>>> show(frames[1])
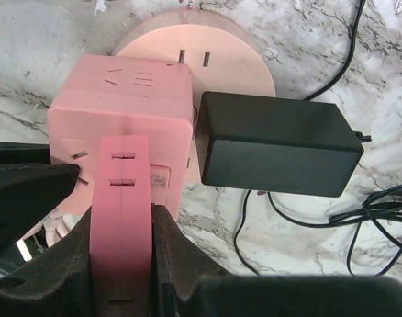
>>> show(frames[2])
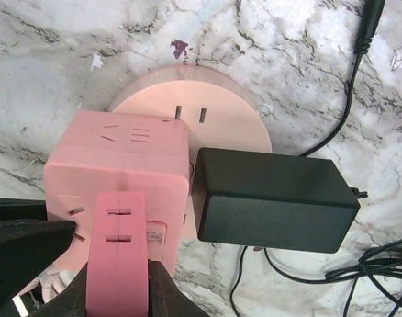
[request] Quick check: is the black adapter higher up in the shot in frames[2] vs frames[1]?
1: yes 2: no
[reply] 2
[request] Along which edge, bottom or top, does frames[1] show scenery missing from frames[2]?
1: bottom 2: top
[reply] 1
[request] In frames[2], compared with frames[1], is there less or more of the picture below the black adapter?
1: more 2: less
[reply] 2
